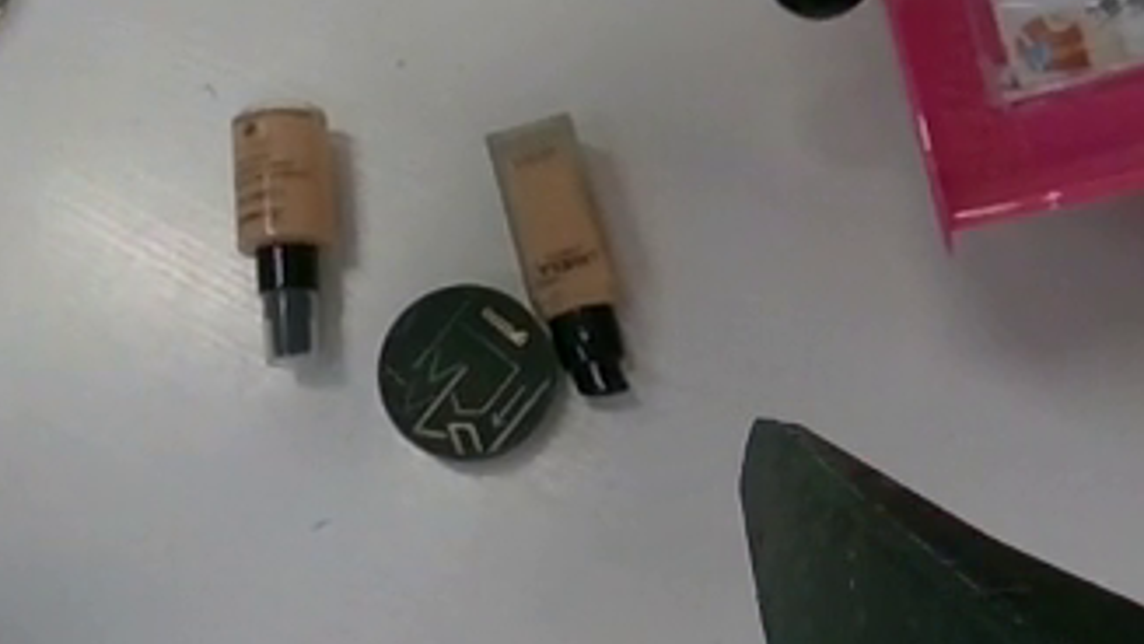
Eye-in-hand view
check: width of the bottle near x=285, y=155 < 2 cm? -> no
What size is the bottle near x=285, y=155 along its longest edge in cm? -> 9.4 cm.
